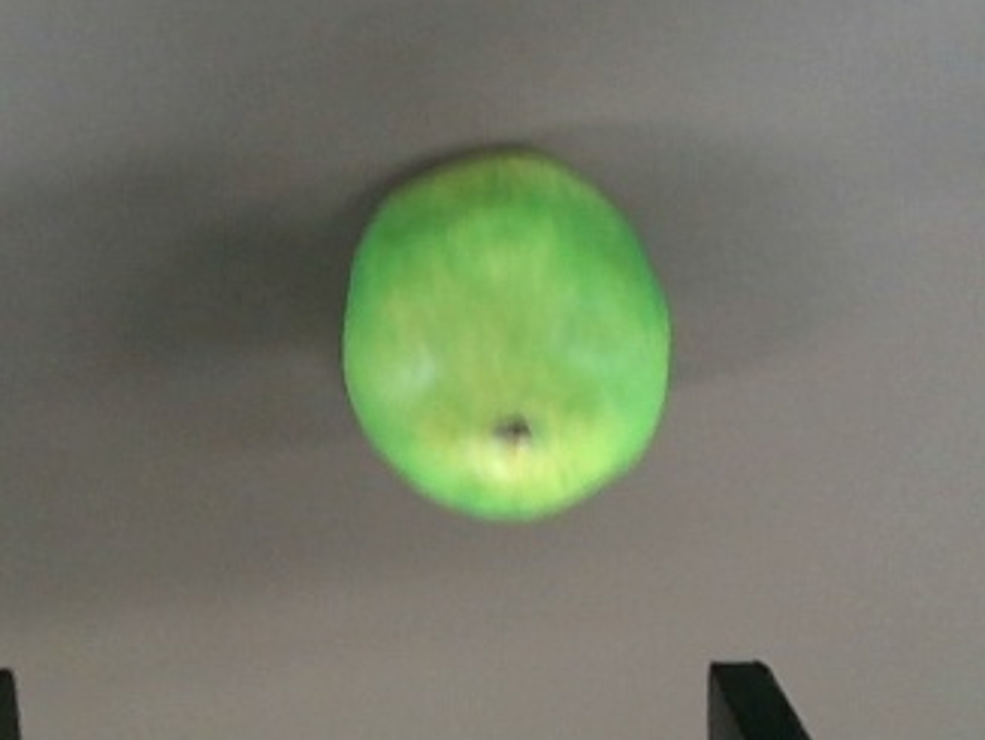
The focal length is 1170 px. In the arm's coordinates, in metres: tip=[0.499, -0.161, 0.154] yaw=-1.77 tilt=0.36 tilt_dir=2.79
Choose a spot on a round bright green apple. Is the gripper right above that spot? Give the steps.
Round bright green apple: pixel (506, 339)
Going straight down, the gripper lands at: (413, 327)
Error right in the picture ≈ 0.020 m
Error up in the picture ≈ 0.000 m
Picture right, in the arm's axes = (cos(yaw), sin(yaw)) = (cos(-1.77), sin(-1.77)) = (-0.198, -0.980)
Picture up, in the arm's axes = (-sin(yaw), cos(yaw)) = (0.980, -0.198)
Move = error right * picture right + error up * picture up = 0.020 * (-0.198, -0.980) + 0.000 * (0.980, -0.198) = (-0.004, -0.020) m
New position = tip + move = (0.499, -0.161) + (-0.004, -0.020) = (0.495, -0.181) m
Distance to move = sqrt((-0.004)^2 + (-0.020)^2) = 0.02040 m
Lined up (within 0.02 m)? 0.02040 >= 0.02, so no
